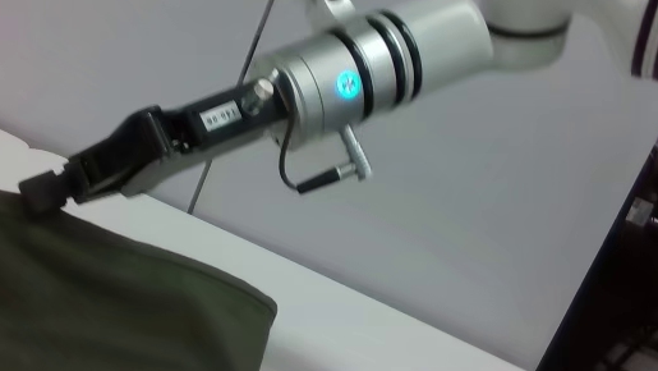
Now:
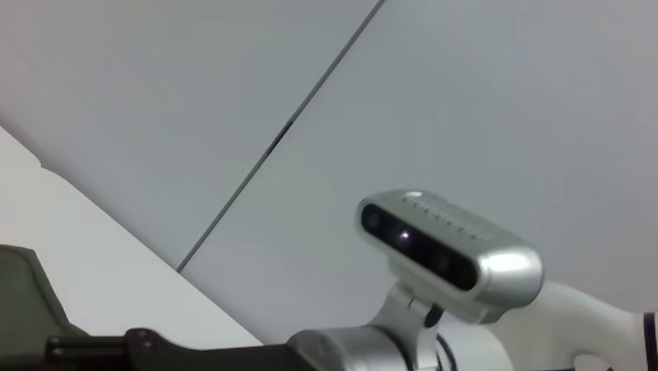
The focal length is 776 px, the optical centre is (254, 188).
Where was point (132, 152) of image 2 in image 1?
[112, 111]
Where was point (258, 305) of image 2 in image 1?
[275, 225]
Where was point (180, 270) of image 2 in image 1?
[191, 211]
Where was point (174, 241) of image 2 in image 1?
[177, 186]
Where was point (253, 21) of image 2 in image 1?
out of view
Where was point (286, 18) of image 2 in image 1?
out of view
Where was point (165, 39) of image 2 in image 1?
out of view
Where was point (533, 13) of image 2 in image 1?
out of view
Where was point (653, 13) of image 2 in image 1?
out of view
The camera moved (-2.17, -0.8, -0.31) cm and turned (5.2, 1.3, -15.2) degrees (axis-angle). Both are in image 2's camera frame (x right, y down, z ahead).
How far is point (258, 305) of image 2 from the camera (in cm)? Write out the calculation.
Same point in image 1: (275, 225)
Lens distortion: small
Corrected for the turn = (275, 225) rotated by (-5.2, -1.3, 15.2) degrees = (238, 297)
Parallax in x = 238 - 258 = -20 px
Pixels from centre = 238 - 254 = -16 px
Depth = (focal length * move right - pixels from centre * move ahead) / parallax = (776 * (-2.17) - (-16) * (-0.31)) / (-20) = (-1683.92 - 4.96) / (-20) = -1688.88 / (-20) = 84.4 cm
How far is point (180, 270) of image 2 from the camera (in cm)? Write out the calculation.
Same point in image 1: (191, 211)
Lens distortion: small
Corrected for the turn = (191, 211) rotated by (-5.2, -1.3, 15.2) degrees = (160, 261)
Parallax in x = 160 - 180 = -20 px
Pixels from centre = 160 - 254 = -94 px
Depth = (focal length * move right - pixels from centre * move ahead) / parallax = (776 * (-2.17) - (-94) * (-0.31)) / (-20) = (-1683.92 - 29.14) / (-20) = -1713.06 / (-20) = 85.7 cm
